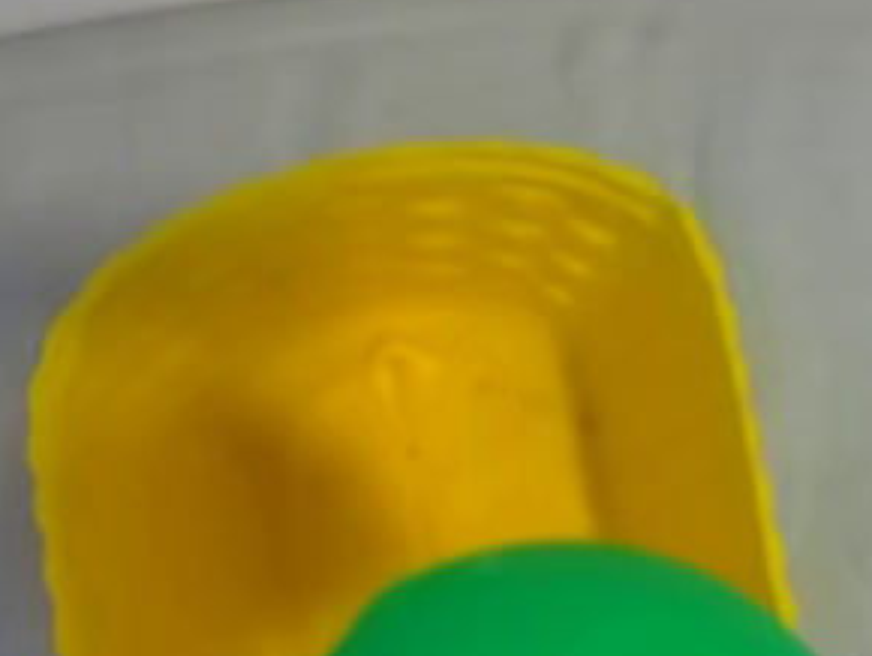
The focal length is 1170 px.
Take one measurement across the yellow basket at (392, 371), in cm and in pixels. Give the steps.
Physical size: about 18.9 cm
Opposite edges: (44, 528), (734, 340)
Size in the image = sqrt((734 - 44)^2 + (528 - 340)^2) = 715 px
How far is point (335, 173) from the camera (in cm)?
30.8
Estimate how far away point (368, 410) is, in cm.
39.5
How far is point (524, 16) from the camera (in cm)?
43.8
